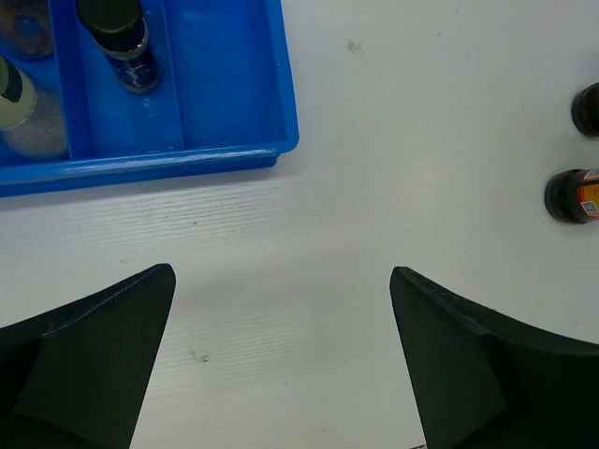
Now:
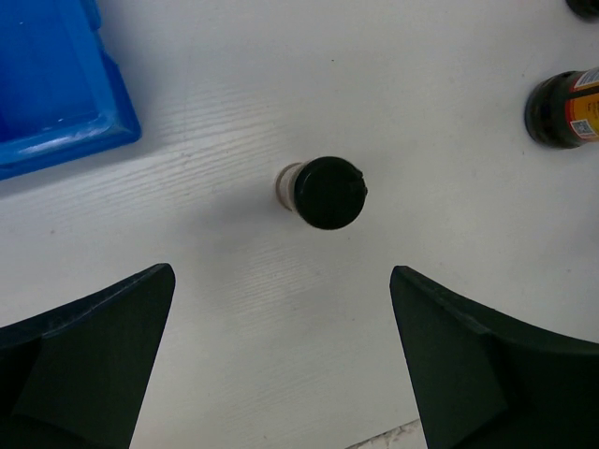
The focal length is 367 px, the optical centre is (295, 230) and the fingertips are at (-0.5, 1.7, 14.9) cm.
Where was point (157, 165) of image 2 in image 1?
[282, 186]
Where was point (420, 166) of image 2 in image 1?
[464, 223]
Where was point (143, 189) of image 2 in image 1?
[267, 202]
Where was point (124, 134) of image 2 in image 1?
[271, 158]
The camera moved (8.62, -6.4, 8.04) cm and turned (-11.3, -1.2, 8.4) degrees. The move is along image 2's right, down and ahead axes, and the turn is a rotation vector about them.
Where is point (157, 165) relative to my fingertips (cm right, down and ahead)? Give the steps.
Same point in image 1: (282, 186)
Lens distortion: small
With the camera's turn undone = (282, 186) rotated by (11.3, 1.2, -8.4) degrees = (277, 112)
Parallax in x = 277 − 157 = 120 px
Pixels from centre = 277 − 295 = -18 px
Depth = (focal length × move right − pixels from centre × move ahead) / parallax = (367 × 8.62 − (-18) × 8.04) / 120 = (3163.54 − (-144.72)) / 120 = 3308.26 / 120 = 27.6 cm
Right of the camera = (x − centre x) × depth / focal length = (157 − 295) × 27.6 / 367 = -10.4 cm
Down from the camera = (y − centre y) × depth / focal length = (165 − 230) × 27.6 / 367 = -4.9 cm
Offset = (right, down, depth) − fingertips = (-10.4, -4.9, 27.6) − (-0.5, 1.7, 14.9) = (-9.9, -6.6, 12.7) cm
Between the fingers? no
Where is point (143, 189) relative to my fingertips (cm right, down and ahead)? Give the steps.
Same point in image 1: (267, 202)
Lens distortion: small
With the camera's turn undone = (267, 202) rotated by (11.3, 1.2, -8.4) degrees = (265, 132)
Parallax in x = 265 − 143 = 122 px
Pixels from centre = 265 − 295 = -30 px
Depth = (focal length × move right − pixels from centre × move ahead) / parallax = (367 × 8.62 − (-30) × 8.04) / 122 = (3163.54 − (-241.2)) / 122 = 3404.74 / 122 = 27.9 cm
Right of the camera = (x − centre x) × depth / focal length = (143 − 295) × 27.9 / 367 = -11.6 cm
Down from the camera = (y − centre y) × depth / focal length = (189 − 230) × 27.9 / 367 = -3.1 cm
Offset = (right, down, depth) − fingertips = (-11.6, -3.1, 27.9) − (-0.5, 1.7, 14.9) = (-11.1, -4.8, 13.0) cm
Between the fingers? no
